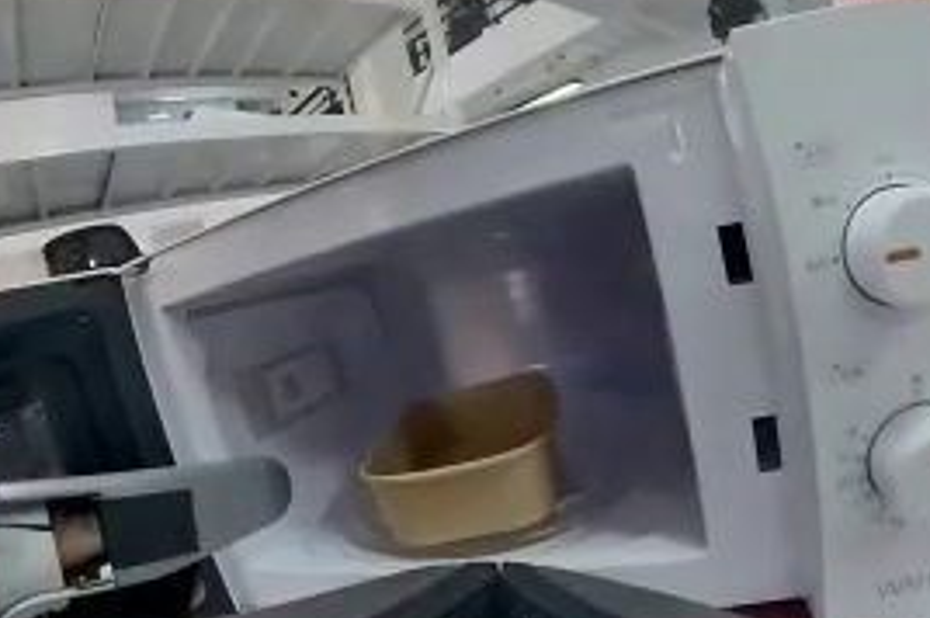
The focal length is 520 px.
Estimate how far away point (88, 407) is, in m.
0.247
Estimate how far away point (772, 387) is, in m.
0.194
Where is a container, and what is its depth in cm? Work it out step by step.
Location: (477, 494)
Edge pixels: (373, 492), (554, 443)
Apparent size = sqrt((554 - 373)^2 + (492 - 443)^2) = 188 px
Real size ≈ 10.0 cm
Distance from the camera = focal length * real size / apparent size = 520 * 10.0 / 188 = 27.7 cm
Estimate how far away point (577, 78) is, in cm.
474.4
